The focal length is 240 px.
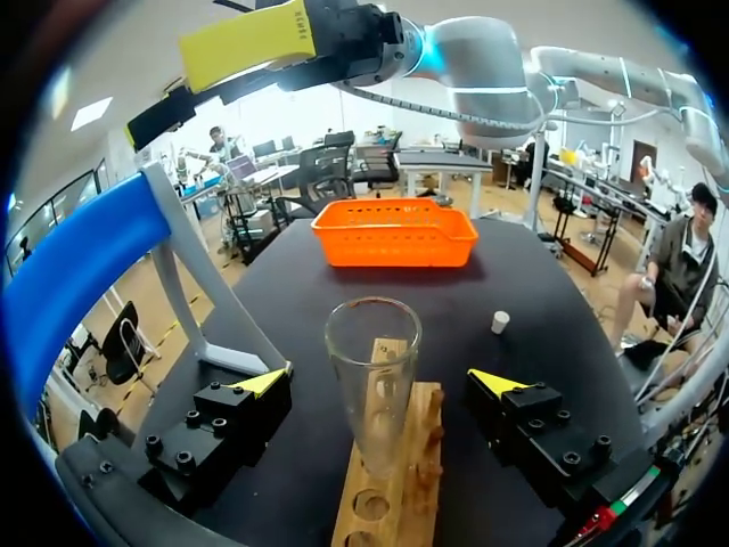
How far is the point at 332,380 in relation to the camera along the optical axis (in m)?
0.267

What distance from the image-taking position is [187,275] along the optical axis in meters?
2.039

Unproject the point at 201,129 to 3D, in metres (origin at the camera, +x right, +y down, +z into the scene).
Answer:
(-3.760, -3.348, 3.326)

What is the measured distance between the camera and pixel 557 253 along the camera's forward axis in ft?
5.927

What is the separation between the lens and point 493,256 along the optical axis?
459 mm

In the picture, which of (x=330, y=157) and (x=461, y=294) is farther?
(x=330, y=157)

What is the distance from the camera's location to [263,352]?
0.775 feet

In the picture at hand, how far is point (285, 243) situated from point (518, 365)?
1.803ft

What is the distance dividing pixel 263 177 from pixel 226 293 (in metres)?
1.937

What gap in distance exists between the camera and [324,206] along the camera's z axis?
1520 millimetres

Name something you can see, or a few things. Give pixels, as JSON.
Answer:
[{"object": "clear glass test tube", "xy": [373, 389]}]

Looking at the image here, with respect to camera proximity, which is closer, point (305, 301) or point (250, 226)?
point (305, 301)

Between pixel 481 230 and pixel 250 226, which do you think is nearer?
pixel 481 230

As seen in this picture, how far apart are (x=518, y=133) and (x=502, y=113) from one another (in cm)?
3.2

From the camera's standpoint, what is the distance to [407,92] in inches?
146.00

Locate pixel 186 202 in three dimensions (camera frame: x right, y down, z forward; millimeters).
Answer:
(-2147, -938, 1986)

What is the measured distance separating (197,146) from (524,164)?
657.0 cm

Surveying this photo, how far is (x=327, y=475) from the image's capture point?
174 millimetres
